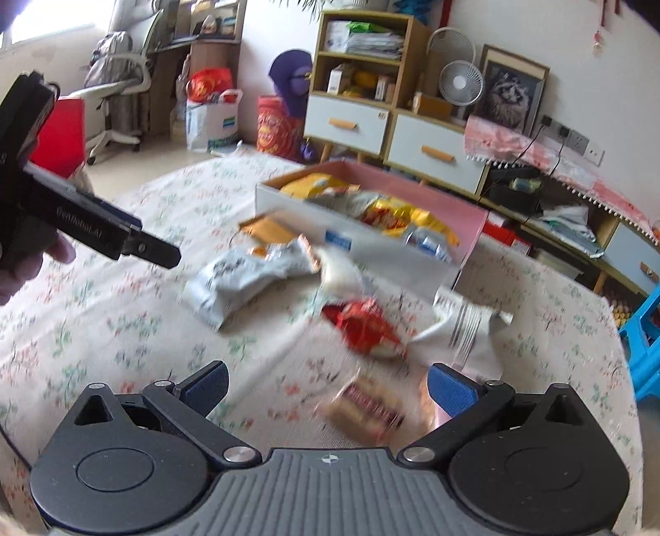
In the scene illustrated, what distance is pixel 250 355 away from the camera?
0.214 m

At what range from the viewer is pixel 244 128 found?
5.405 ft

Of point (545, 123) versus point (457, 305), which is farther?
point (545, 123)

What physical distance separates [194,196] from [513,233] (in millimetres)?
1050

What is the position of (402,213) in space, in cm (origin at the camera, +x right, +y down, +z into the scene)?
(9.0, -9.9, 37.2)

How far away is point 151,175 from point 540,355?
1661 mm

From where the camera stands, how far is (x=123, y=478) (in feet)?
0.131

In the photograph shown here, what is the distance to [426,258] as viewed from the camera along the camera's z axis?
26.6 cm

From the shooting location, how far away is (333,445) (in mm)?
169

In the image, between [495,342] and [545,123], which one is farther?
[545,123]

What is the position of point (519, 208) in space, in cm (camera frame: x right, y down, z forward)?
(66.7, -29.2, 91.1)

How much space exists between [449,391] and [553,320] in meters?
0.302

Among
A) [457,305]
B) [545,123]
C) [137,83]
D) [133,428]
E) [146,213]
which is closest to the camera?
[133,428]

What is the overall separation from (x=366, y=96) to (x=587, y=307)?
46.43 inches

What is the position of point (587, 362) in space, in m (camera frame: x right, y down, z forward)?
(0.294, 0.081, 0.254)

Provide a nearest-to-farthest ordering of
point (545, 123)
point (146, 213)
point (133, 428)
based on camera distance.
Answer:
point (133, 428) → point (146, 213) → point (545, 123)

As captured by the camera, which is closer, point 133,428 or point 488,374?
point 133,428

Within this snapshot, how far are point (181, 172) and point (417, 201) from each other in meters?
0.405

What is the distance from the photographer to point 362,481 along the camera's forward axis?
0.160 ft

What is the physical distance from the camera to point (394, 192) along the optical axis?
1.468ft

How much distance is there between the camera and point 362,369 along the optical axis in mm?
217

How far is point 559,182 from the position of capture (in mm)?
812
